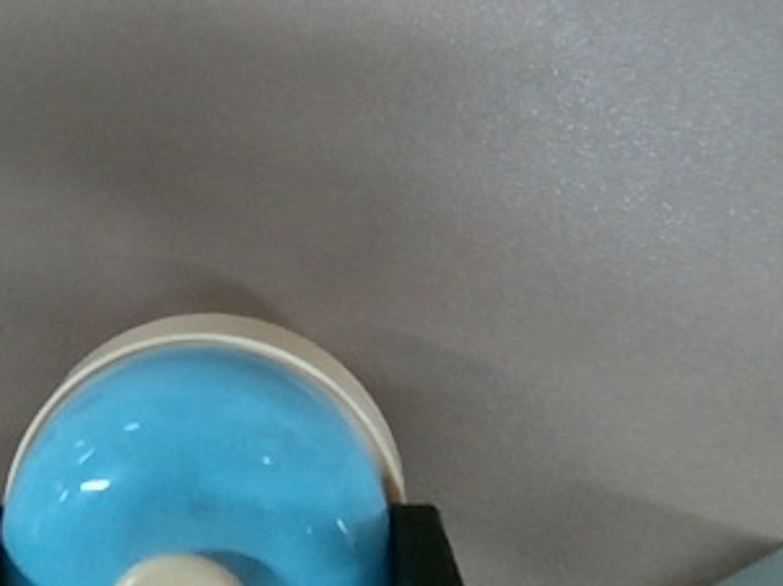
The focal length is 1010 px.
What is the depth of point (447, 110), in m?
0.19
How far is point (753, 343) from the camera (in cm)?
19.1
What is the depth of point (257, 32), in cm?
19.3
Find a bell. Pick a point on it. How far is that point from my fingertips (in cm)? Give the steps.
Where the fingertips would meet: pixel (196, 550), depth ≈ 16.4 cm
Bell: pixel (198, 556), depth ≈ 12.7 cm
Ahead = object depth − fingertip depth = 12.7 − 16.4 = -3.7 cm
Right of the fingertips ≈ 0.3 cm
Down from the fingertips ≈ -1.3 cm
Straight-line distance = √(ahead² + right² + down²) = √((-3.7)² + 0.3² + (-1.3)²) = 3.9 cm
